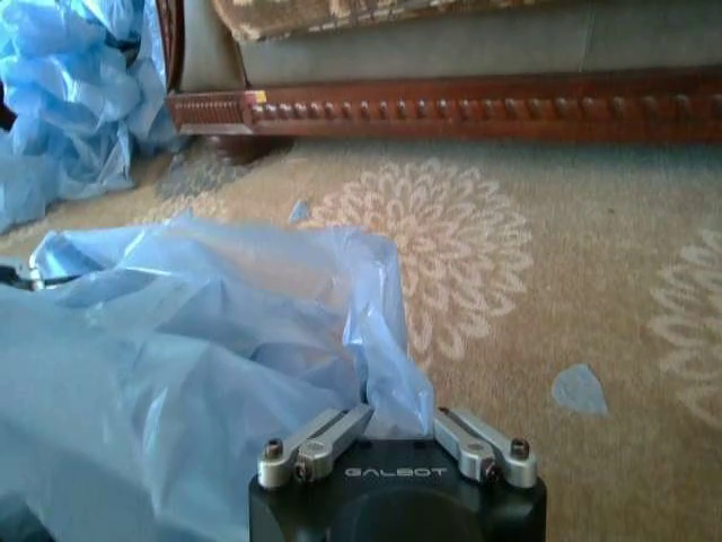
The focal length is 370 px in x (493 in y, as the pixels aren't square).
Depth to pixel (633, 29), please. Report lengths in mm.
I'd estimate 529mm.
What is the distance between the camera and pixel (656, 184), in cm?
Pixel (656, 184) sits about 63.4cm away.
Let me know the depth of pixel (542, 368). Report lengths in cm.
Estimated at 47.6cm.
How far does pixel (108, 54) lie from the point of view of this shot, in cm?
Estimated at 105.0cm.
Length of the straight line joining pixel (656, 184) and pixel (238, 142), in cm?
91.8cm or so.
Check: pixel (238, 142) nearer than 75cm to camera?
No.
